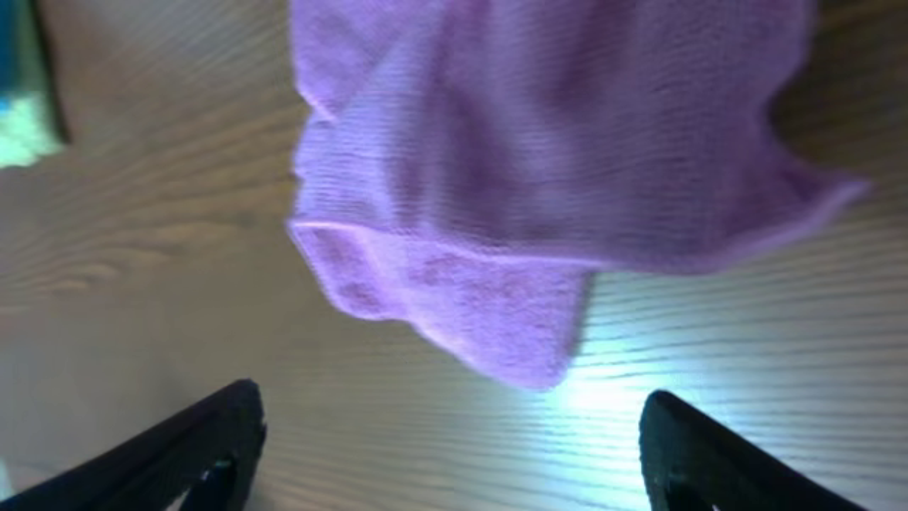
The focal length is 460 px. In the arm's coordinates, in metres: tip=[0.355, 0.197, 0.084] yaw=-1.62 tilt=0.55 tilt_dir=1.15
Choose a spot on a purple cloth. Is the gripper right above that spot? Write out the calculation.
Purple cloth: at (541, 148)
Spot straight below the gripper: (570, 298)
Gap right in the picture ≈ -0.003 m
Gap up in the picture ≈ 0.054 m
Picture right, in the arm's axes = (cos(yaw), sin(yaw)) = (cos(-1.62), sin(-1.62)) = (-0.049, -0.999)
Picture up, in the arm's axes = (-sin(yaw), cos(yaw)) = (0.999, -0.049)
Move = gap right × picture right + gap up × picture up = -0.003 × (-0.049, -0.999) + 0.054 × (0.999, -0.049) = (0.054, 0.000) m
New position = tip + move = (0.355, 0.197) + (0.054, 0.000) = (0.409, 0.197) m
Distance to move = √(0.054² + 0.000²) = 0.054 m
Lined up (within 0.02 m)? 0.054 ≥ 0.02, so no
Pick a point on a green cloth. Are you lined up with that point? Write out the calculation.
Green cloth: at (30, 136)
Spot straight below the gripper: (570, 298)
Gap right in the picture ≈ -0.395 m
Gap up in the picture ≈ 0.060 m
Picture right, in the arm's axes = (cos(yaw), sin(yaw)) = (cos(-1.62), sin(-1.62)) = (-0.049, -0.999)
Picture up, in the arm's axes = (-sin(yaw), cos(yaw)) = (0.999, -0.049)
Move = gap right × picture right + gap up × picture up = -0.395 × (-0.049, -0.999) + 0.060 × (0.999, -0.049) = (0.079, 0.392) m
New position = tip + move = (0.355, 0.197) + (0.079, 0.392) = (0.434, 0.589) m
Distance to move = √(0.079² + 0.392²) = 0.400 m
Lined up (within 0.02 m)? 0.400 ≥ 0.02, so no
